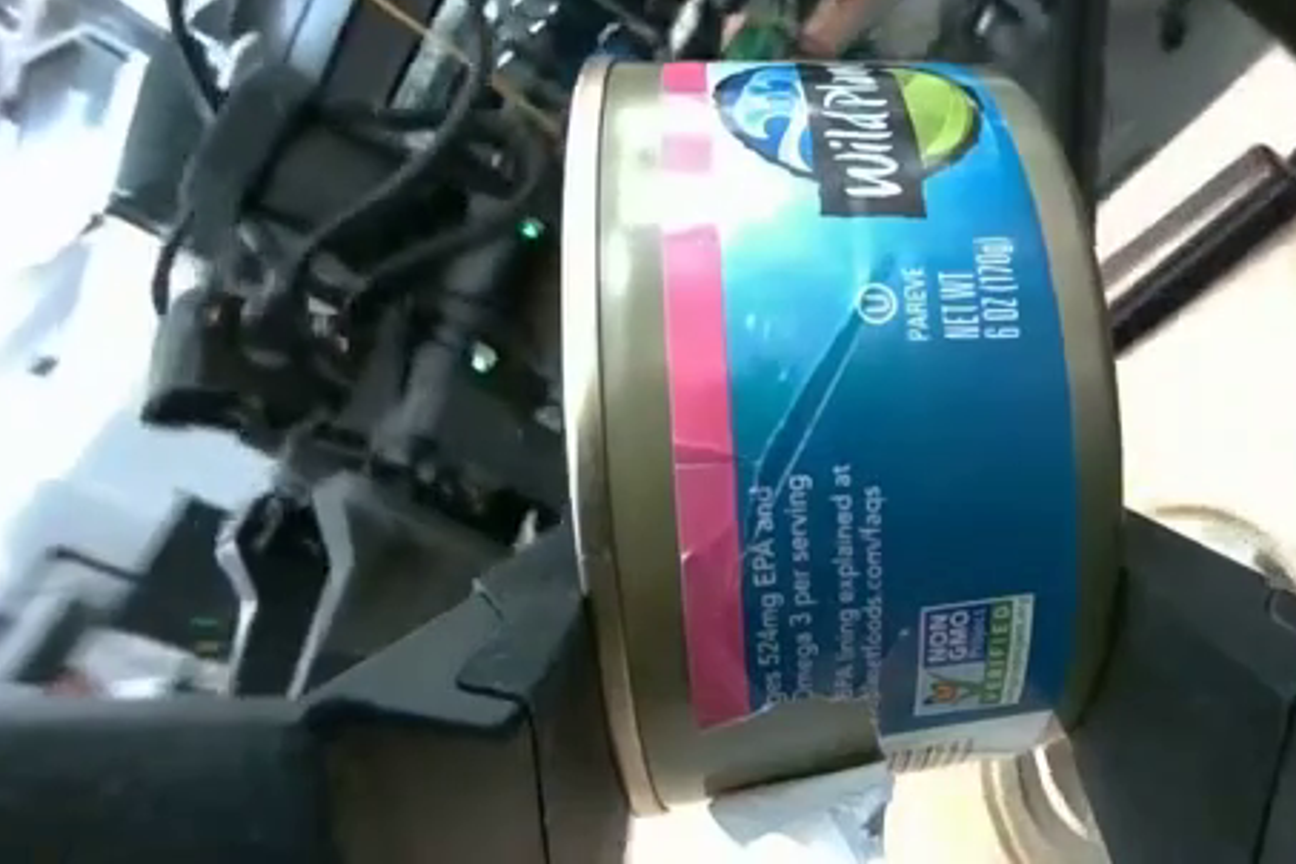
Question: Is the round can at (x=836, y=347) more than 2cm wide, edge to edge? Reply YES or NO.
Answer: YES

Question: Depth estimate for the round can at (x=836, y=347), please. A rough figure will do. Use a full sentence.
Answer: Looking through the camera, the round can at (x=836, y=347) is about 8cm away.

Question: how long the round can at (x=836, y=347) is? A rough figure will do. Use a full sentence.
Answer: Lengthwise, the round can at (x=836, y=347) comes in at around 7cm.

